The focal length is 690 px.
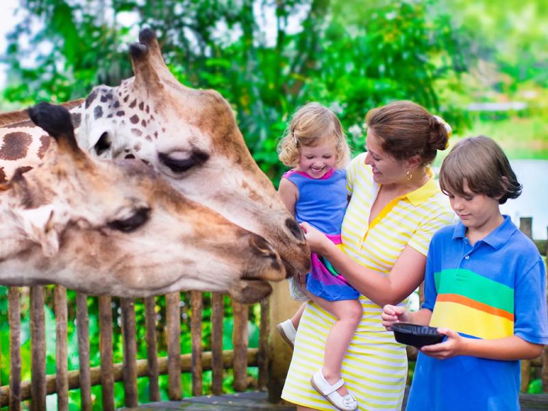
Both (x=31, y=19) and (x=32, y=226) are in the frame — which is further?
(x=31, y=19)

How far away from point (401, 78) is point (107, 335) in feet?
12.9

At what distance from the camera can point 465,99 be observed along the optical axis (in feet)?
30.4

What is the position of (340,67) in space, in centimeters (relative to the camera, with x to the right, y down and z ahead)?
(67, -138, 686)

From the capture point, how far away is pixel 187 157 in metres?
1.95

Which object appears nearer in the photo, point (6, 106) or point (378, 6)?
point (378, 6)

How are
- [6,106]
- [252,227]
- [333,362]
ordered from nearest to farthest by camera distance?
[252,227]
[333,362]
[6,106]

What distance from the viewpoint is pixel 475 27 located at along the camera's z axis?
752 centimetres

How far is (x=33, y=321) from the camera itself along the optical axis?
14.5 feet

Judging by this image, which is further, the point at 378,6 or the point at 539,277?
the point at 378,6

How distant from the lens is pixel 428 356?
2.37 meters

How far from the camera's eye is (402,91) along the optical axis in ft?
21.6

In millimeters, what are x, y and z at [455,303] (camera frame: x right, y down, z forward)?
(593, 320, 2252)

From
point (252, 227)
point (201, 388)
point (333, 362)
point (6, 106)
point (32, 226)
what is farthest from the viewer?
point (6, 106)

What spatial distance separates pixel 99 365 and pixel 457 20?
514 centimetres

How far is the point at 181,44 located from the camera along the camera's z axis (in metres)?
7.35

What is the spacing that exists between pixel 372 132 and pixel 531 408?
3.21m

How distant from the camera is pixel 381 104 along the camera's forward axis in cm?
612

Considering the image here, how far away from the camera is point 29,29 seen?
782 centimetres

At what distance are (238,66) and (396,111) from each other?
485 centimetres

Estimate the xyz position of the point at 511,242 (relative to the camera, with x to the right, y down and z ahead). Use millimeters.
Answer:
(759, 117, 2201)

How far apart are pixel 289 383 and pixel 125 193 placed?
4.03ft

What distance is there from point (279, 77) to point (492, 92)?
21.5 ft
